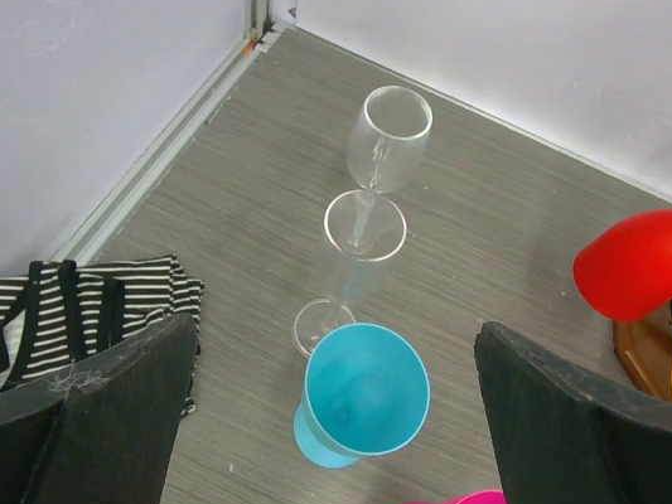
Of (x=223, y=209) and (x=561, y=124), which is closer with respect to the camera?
(x=223, y=209)

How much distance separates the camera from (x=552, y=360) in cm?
10.6

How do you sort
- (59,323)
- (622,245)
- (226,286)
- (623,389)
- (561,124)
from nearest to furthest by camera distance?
(623,389), (622,245), (59,323), (226,286), (561,124)

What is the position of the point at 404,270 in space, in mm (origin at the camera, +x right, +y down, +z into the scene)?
(75, 20, 546)

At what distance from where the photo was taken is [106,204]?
0.577m

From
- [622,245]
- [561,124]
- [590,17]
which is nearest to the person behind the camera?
[622,245]

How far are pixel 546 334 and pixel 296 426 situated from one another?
28.8cm

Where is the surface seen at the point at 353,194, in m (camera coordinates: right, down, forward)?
(0.011, -0.037, 0.322)

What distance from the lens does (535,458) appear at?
0.336 feet

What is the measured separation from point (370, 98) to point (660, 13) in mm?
353

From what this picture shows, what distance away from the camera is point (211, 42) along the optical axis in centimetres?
65.7

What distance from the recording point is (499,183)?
627 mm

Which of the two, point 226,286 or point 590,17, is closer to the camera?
point 226,286

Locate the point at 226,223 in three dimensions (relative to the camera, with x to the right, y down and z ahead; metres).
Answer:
(-0.120, -0.031, 0.542)

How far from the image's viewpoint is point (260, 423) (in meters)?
0.447

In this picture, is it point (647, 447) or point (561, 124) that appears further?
point (561, 124)

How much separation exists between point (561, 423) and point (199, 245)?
47.4cm

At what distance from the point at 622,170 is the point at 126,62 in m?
0.640

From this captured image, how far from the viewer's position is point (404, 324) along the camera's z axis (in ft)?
1.691

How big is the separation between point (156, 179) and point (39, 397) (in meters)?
0.509

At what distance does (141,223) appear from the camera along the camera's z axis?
0.527m

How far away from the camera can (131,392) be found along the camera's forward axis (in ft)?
0.341

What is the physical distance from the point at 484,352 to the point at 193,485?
36.4cm
